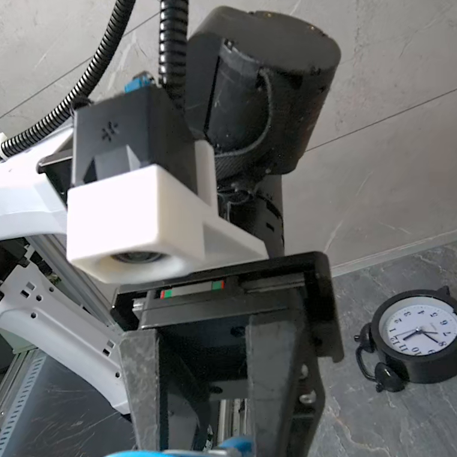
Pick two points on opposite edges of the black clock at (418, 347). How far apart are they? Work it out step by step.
True size ~ 10.9 cm
Endpoints: (406, 291), (426, 383)
Apparent size = sqrt((426 - 406)**2 + (383 - 291)**2) = 94 px
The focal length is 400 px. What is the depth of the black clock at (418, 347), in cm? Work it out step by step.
Distance = focal length * true size / apparent size = 400 * 10.9 / 94 = 46.4 cm
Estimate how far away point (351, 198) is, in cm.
65.4
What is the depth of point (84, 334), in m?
0.454
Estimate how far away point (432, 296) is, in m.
0.496
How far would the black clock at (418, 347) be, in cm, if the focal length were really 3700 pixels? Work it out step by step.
Distance = focal length * true size / apparent size = 3700 * 10.9 / 94 = 429.0 cm
